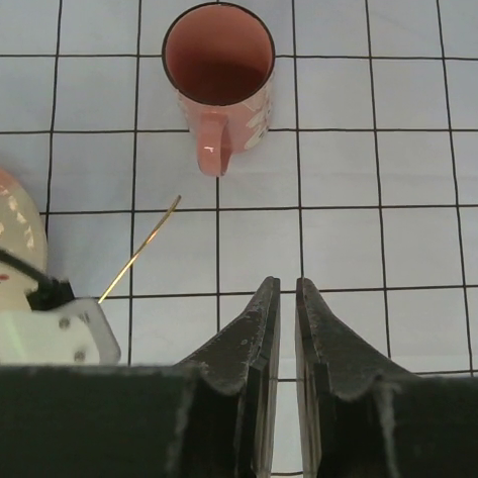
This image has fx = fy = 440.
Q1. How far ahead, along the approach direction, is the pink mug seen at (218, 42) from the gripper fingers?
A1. 0.280 meters

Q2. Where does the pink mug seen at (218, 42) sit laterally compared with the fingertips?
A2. left: 0.061 meters

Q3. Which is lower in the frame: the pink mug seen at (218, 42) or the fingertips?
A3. the fingertips

